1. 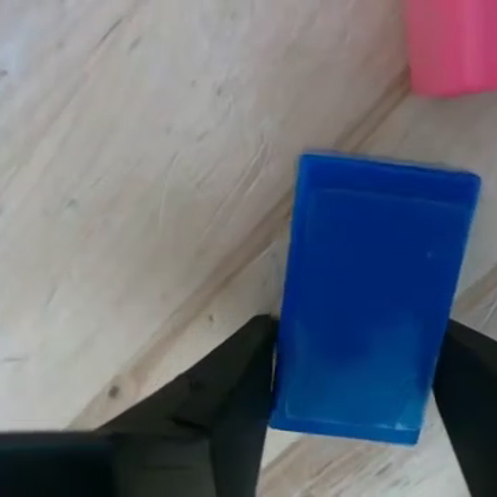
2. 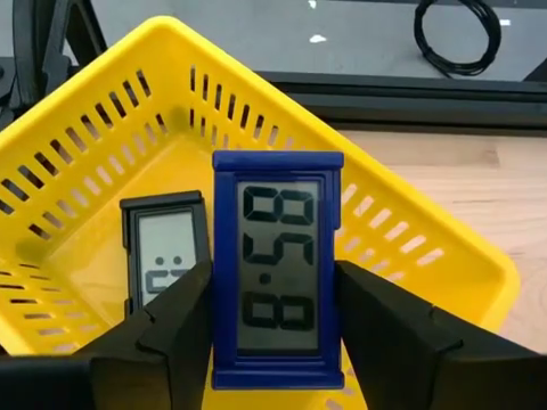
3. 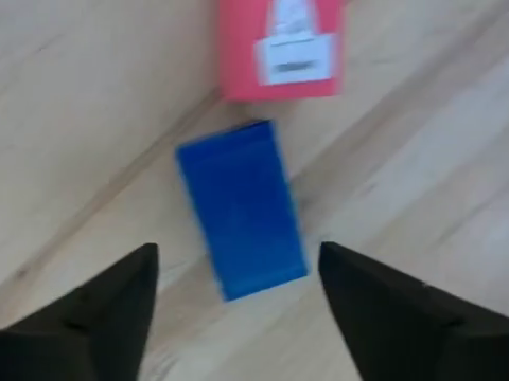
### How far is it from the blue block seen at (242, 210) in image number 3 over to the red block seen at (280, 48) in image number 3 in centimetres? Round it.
5

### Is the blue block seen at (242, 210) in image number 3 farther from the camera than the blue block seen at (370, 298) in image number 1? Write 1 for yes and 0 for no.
1

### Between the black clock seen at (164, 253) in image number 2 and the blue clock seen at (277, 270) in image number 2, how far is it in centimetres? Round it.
6

